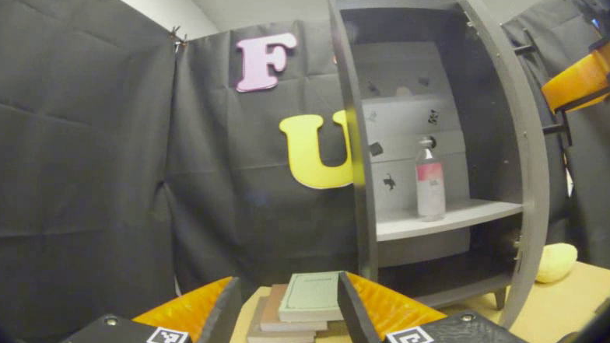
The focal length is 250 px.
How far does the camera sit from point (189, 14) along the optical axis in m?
1.852

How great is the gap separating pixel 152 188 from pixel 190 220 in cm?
23.1

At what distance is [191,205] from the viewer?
1016 mm

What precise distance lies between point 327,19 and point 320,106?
61.1 cm

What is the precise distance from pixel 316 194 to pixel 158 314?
2.889 ft

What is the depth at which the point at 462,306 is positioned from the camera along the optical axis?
52.4 cm

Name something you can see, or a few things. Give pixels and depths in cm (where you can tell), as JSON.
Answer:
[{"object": "dark grey cabinet", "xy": [357, 128]}, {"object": "pink label", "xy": [429, 180], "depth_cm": 50.7}, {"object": "light shelf", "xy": [454, 218], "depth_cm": 49.9}]

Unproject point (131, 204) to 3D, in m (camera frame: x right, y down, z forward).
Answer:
(-0.662, 0.160, 0.779)

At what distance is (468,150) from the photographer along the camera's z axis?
27.15 inches

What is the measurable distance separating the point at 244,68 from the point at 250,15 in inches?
83.06

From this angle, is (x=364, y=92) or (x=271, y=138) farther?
(x=271, y=138)

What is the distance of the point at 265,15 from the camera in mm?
2439

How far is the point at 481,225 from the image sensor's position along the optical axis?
0.609 meters

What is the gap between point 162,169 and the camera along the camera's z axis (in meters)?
0.991

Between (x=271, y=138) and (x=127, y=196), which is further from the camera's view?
(x=271, y=138)

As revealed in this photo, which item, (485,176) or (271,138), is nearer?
(485,176)

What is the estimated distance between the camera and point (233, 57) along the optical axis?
1090mm

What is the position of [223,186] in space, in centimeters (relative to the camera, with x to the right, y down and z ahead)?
(-34.2, 7.4, 100.8)
